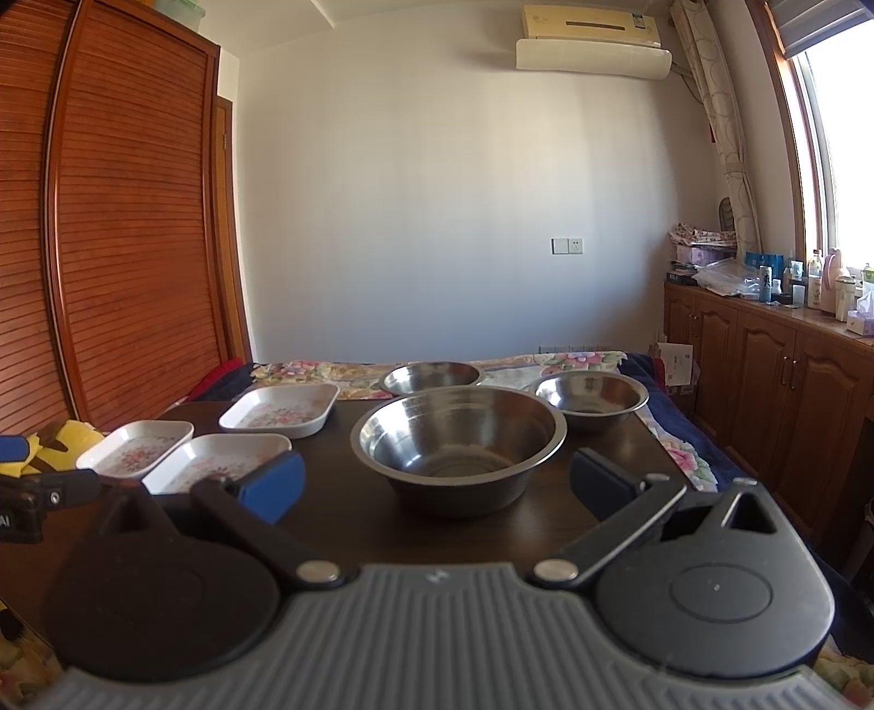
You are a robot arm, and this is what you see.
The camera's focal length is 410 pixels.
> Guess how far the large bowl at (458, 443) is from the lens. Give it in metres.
It's 0.379 metres away.
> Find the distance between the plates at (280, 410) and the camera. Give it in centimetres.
The depth is 50.9 centimetres.
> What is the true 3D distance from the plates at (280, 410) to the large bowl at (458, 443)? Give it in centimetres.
Around 26.4 centimetres.
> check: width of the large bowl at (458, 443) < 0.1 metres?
no
